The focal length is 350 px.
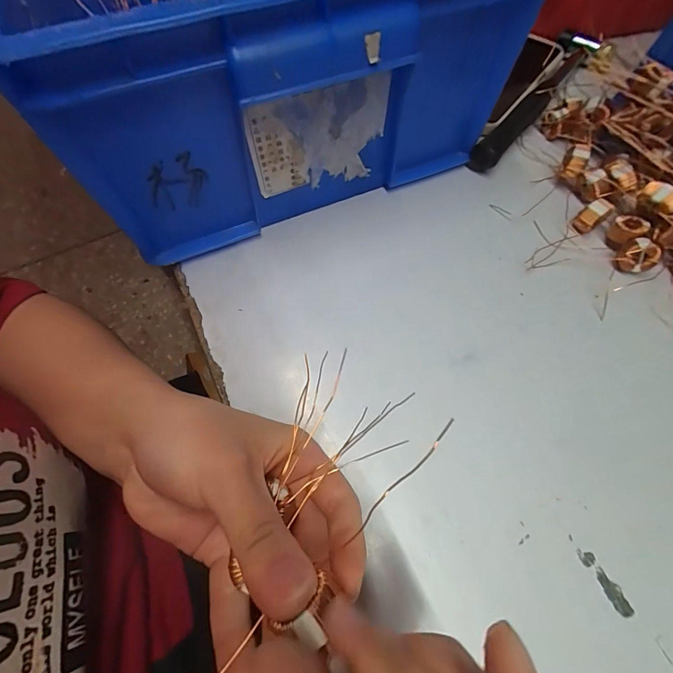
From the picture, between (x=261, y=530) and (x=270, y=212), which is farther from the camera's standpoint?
(x=270, y=212)

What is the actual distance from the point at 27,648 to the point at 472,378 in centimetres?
26.0

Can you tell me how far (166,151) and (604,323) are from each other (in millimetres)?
308

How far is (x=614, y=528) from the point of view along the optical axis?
196 millimetres

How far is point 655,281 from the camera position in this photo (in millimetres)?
258

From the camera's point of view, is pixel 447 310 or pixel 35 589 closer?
pixel 35 589

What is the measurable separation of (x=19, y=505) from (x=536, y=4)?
391 millimetres

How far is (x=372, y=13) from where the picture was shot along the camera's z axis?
174mm

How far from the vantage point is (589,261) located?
268 mm

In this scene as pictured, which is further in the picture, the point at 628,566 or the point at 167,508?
the point at 628,566

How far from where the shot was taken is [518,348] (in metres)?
0.242

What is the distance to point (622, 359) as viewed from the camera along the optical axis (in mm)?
239

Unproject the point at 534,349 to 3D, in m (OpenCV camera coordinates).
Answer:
(0.136, 0.009, 0.241)

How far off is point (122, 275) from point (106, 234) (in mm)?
177

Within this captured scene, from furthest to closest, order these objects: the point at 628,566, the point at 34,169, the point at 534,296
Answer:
the point at 34,169 > the point at 534,296 > the point at 628,566

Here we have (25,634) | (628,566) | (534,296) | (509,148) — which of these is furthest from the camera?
(509,148)

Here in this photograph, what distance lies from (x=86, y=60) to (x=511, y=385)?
0.278m

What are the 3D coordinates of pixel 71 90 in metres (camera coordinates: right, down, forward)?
(-0.116, -0.108, 0.153)

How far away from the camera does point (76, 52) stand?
0.143m

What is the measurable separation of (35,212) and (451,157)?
147.6cm

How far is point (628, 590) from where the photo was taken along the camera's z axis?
0.183 metres

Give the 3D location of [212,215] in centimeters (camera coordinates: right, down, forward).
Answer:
(-9.0, -8.7, 25.2)

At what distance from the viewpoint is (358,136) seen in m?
0.249
